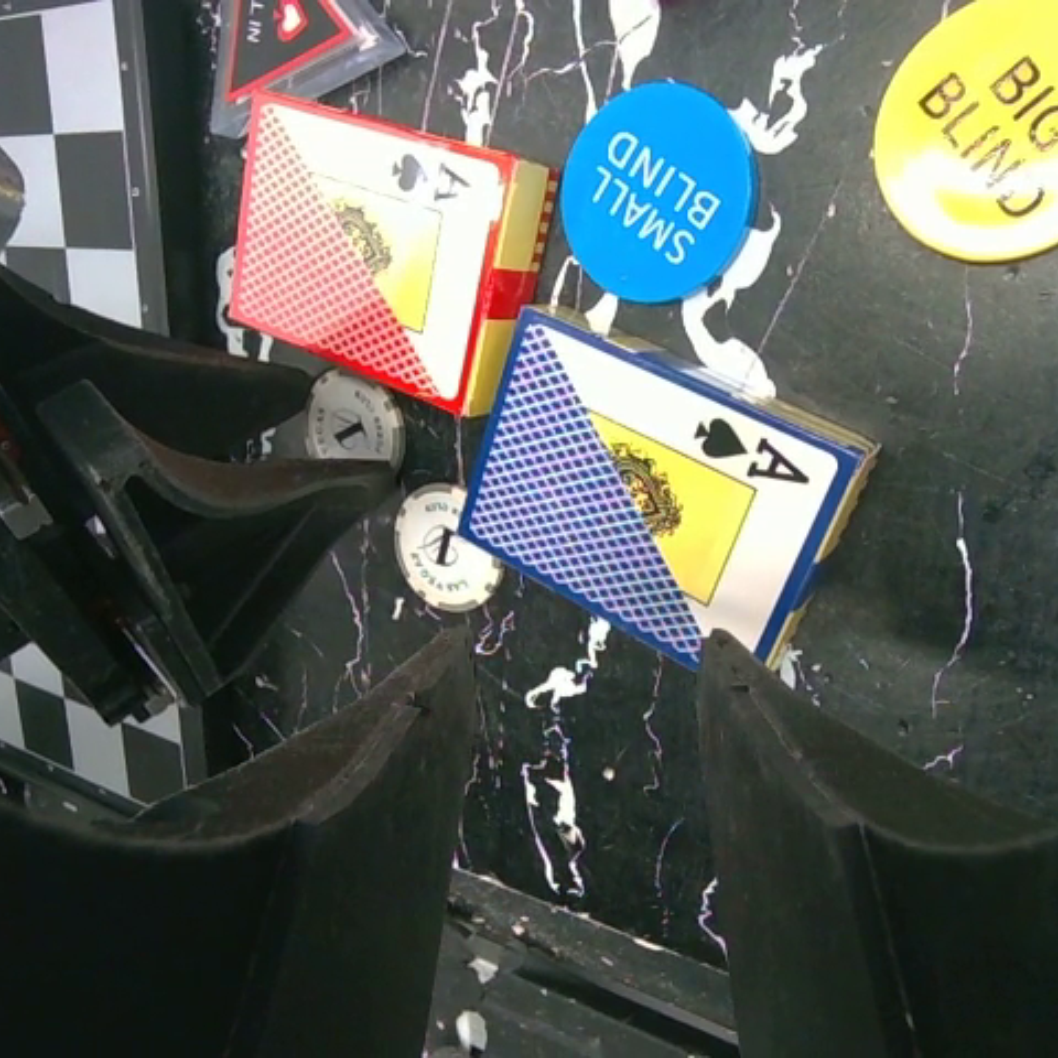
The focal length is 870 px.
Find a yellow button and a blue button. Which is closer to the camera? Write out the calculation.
Yellow button: pixel (1019, 109), depth ≈ 16.8 cm
Blue button: pixel (662, 166), depth ≈ 20.4 cm
Depths: 16.8 < 20.4
Closer: yellow button
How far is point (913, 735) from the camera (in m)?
0.21
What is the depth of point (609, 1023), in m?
0.28
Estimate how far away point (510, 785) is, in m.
0.28
